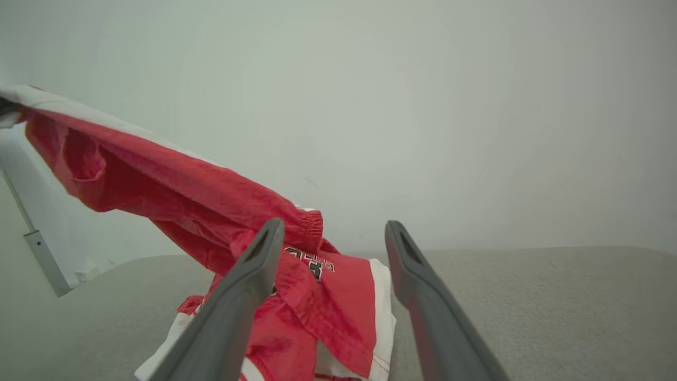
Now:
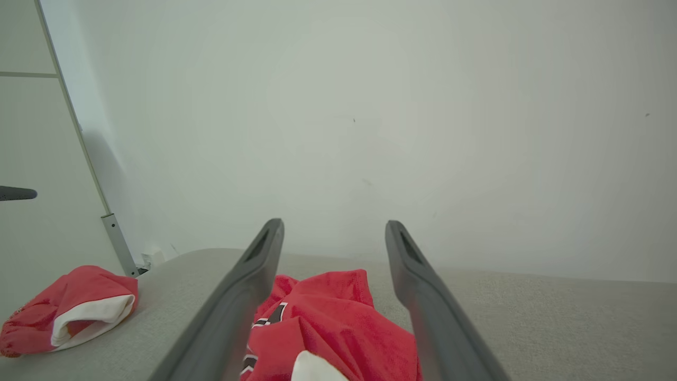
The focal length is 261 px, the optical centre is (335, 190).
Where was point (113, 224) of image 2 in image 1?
[39, 242]
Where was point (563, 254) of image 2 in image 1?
[480, 231]
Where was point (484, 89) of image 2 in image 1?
[403, 89]
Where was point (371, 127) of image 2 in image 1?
[307, 126]
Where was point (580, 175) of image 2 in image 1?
[486, 161]
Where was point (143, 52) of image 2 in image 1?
[63, 53]
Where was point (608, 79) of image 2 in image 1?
[502, 78]
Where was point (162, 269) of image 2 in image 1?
[95, 281]
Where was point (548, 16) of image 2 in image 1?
[451, 25]
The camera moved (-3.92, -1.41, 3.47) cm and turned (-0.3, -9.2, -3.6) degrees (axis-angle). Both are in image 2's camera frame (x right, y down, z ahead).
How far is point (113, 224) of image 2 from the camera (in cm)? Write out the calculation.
Match in image 1: (39, 242)
Lens distortion: too large to triangulate
Depth ≈ 95.4 cm
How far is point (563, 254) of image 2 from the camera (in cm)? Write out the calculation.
Match in image 1: (480, 231)
Lens distortion: too large to triangulate
Depth ≈ 54.3 cm
